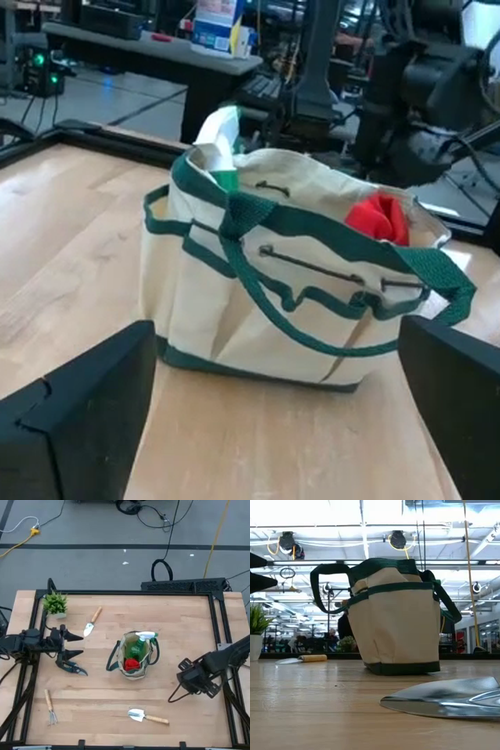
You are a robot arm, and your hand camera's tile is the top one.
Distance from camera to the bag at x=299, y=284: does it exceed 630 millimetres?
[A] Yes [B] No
[B] No
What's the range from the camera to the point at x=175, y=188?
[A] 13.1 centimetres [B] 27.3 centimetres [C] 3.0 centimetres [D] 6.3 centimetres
[B] 27.3 centimetres
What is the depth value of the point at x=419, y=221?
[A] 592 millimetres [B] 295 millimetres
[B] 295 millimetres
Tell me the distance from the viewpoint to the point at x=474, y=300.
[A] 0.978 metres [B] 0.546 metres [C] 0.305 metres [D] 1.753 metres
[B] 0.546 metres
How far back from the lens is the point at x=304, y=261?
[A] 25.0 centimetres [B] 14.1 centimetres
[A] 25.0 centimetres
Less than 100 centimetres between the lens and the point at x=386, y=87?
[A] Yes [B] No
[A] Yes
